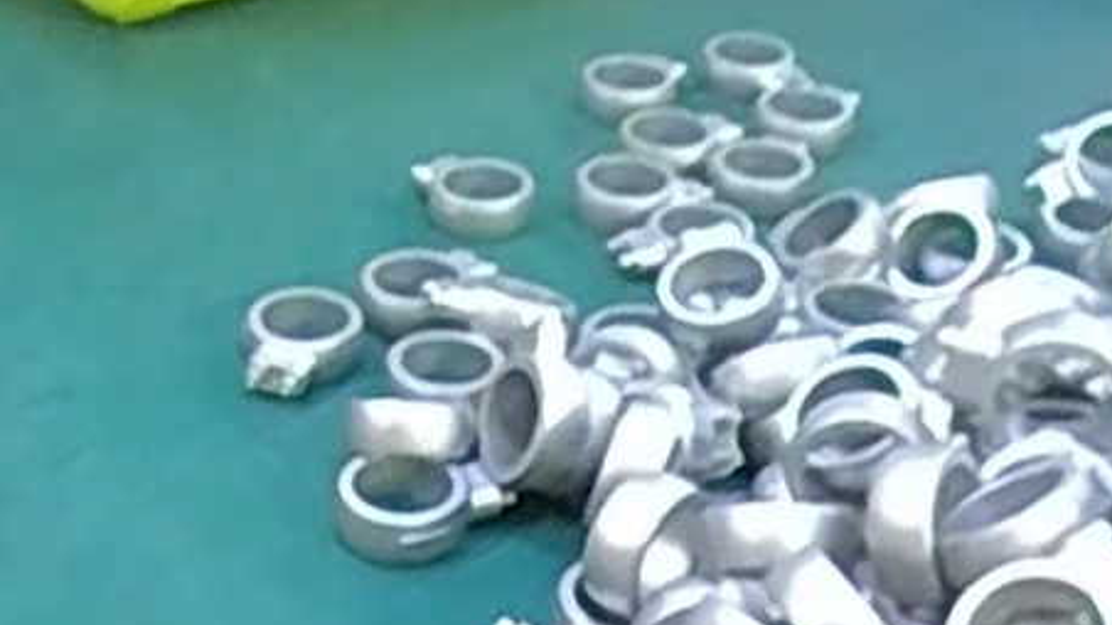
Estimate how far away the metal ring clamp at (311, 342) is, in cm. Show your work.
Opposite edges: (243, 335), (365, 335)
True size ~ 2.7 cm
Size in the image = 365 - 243 = 122 px
Focal length ~ 1950 px
Depth = focal length * true size / size in the image = 1950 * 2.7 / 122 = 43.2 cm
